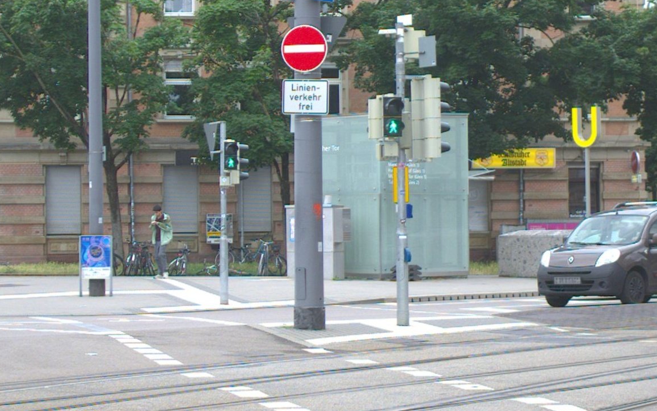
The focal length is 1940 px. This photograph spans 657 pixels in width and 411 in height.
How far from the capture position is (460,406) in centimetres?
1512

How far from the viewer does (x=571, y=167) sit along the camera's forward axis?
6915cm

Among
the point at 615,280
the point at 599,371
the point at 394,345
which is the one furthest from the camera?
the point at 615,280

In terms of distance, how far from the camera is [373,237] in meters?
48.6

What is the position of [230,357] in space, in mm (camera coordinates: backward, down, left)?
(-20601, 1600, 1046)

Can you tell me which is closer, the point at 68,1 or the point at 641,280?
the point at 641,280

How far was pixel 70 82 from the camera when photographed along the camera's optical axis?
2291 inches

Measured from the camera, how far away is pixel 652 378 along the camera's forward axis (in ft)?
58.3

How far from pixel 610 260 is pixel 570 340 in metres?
9.85

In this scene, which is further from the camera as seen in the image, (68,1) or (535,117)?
(535,117)

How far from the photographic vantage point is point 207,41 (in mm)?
63385

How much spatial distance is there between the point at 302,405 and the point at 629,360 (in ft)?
19.8

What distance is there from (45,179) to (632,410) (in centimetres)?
5294

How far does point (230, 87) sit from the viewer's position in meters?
61.0

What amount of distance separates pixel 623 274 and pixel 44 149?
36.5 meters

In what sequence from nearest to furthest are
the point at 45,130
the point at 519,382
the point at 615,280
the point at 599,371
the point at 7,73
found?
the point at 519,382
the point at 599,371
the point at 615,280
the point at 7,73
the point at 45,130

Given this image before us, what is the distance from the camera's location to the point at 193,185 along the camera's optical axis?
6750 centimetres

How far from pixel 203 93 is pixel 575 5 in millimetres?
16890

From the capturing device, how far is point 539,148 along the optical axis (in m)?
68.8

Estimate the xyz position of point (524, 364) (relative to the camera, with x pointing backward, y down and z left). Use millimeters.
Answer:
(-19452, 1570, -1957)

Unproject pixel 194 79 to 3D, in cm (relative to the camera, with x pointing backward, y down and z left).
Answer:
(-6751, -437, 466)

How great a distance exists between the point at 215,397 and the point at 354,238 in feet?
105
